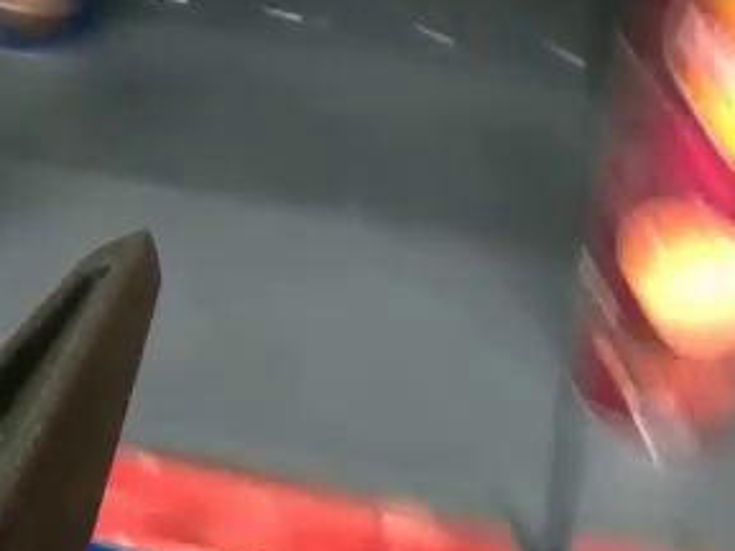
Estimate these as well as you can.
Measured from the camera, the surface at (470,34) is 48.2 centimetres away.
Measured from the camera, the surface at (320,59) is 47.5 centimetres away.
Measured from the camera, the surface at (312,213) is 39.5 centimetres away.
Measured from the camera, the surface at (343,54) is 47.6 centimetres away.
